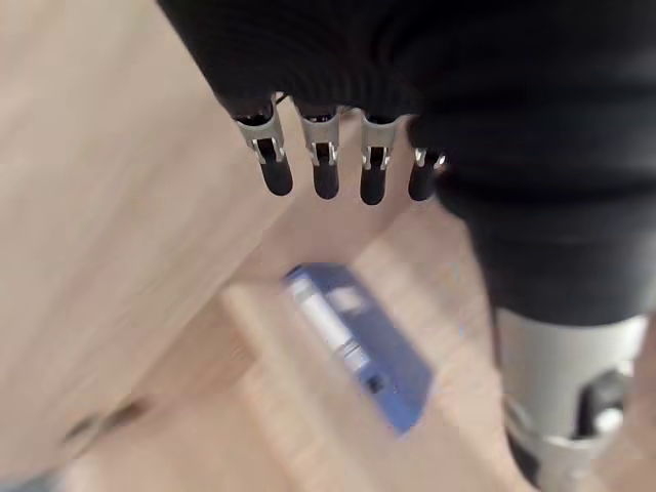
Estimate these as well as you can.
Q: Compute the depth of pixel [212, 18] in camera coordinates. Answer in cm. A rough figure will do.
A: Looks like 6 centimeters.
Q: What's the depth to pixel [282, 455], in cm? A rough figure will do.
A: Roughly 48 centimeters.
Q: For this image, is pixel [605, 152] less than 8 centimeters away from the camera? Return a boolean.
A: True
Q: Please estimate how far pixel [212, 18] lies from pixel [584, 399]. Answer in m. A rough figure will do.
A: Roughly 0.10 meters.
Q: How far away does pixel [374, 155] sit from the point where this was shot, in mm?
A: That's 167 millimeters.
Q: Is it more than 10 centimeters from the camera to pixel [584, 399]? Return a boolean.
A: False
